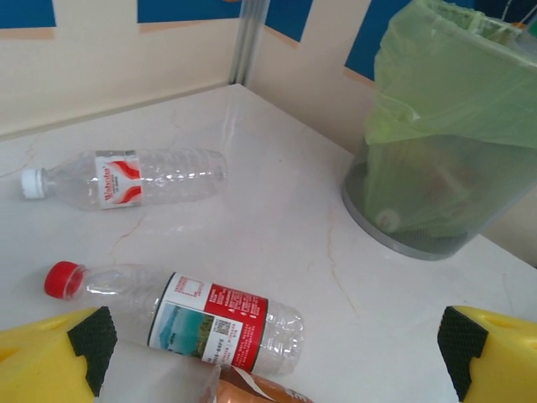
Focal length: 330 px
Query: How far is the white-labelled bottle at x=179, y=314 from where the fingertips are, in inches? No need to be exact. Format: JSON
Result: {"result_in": 8}
